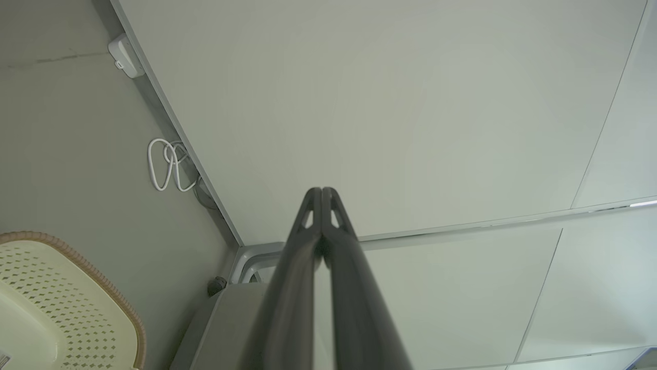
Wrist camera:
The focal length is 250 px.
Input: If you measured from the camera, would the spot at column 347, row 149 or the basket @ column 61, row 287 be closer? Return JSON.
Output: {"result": "basket @ column 61, row 287"}
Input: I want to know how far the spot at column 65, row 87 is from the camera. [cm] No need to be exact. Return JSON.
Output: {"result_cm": 48}
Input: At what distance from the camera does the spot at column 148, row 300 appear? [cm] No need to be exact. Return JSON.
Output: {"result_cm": 60}
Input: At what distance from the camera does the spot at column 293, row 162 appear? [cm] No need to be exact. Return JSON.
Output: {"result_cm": 76}
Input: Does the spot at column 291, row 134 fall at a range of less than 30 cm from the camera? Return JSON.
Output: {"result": false}
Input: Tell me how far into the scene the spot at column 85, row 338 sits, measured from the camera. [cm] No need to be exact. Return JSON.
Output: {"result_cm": 39}
